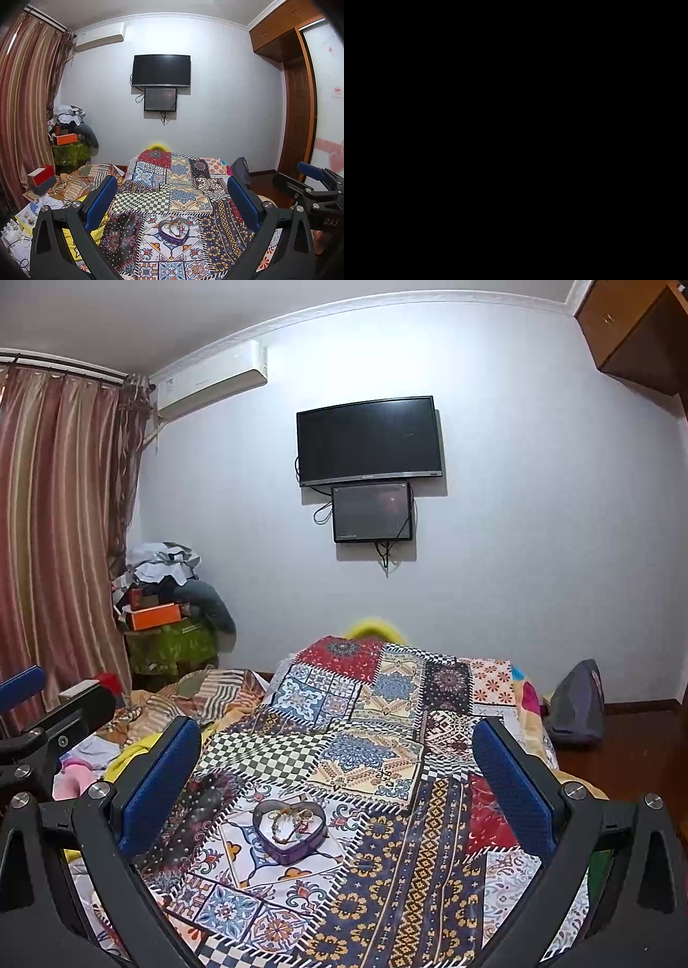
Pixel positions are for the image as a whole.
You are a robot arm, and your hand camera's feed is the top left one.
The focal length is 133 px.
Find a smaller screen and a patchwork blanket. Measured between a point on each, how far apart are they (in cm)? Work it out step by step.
Smaller screen: at (160, 99), depth: about 154.0 cm
Patchwork blanket: at (183, 193), depth: about 55.6 cm
Gap across the image: about 74.8 cm
Depth gap = 154.0 - 55.6 = 98.4 cm
Distance = sqrt(gap across the image^2 + depth gap^2) = sqrt(74.8^2 + 98.4^2) = 123.6 cm
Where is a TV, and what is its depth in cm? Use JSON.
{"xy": [161, 70], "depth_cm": 147.9}
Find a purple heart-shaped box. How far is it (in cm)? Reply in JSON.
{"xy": [173, 231], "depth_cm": 33.8}
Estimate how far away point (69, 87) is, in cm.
149.7
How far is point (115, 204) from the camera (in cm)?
48.3
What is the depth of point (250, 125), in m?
1.693
